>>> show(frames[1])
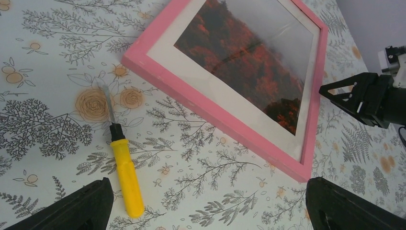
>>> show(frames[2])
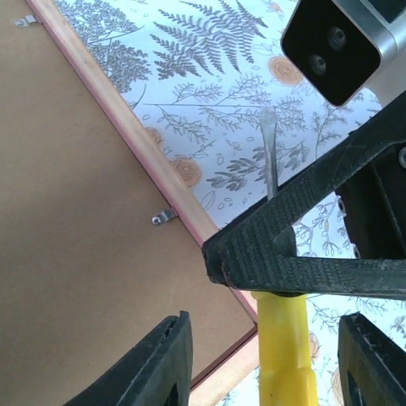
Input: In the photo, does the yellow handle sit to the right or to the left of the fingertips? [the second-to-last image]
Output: left
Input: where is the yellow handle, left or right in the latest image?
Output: right
